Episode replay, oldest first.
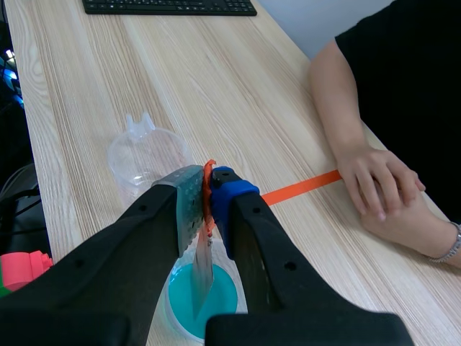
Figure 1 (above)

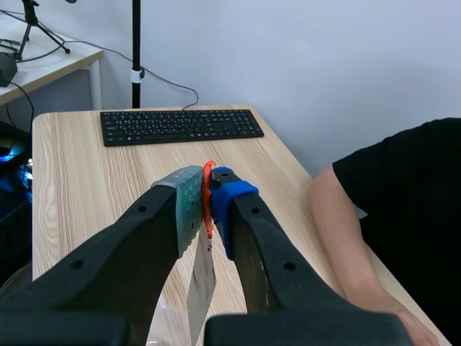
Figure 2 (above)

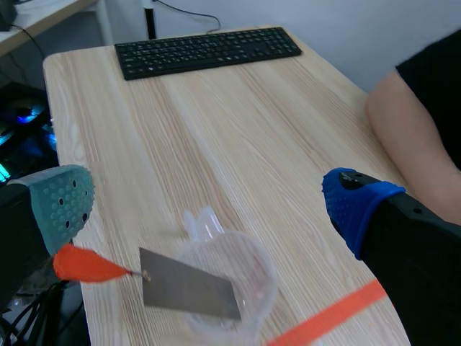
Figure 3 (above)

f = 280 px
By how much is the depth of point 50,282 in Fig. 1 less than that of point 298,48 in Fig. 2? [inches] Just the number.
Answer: 26.7
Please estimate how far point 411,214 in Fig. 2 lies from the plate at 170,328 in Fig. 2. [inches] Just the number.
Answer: 18.5
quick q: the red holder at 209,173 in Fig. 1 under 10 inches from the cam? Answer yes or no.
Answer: Yes
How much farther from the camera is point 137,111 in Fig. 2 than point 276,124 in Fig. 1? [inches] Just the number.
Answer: 7.3
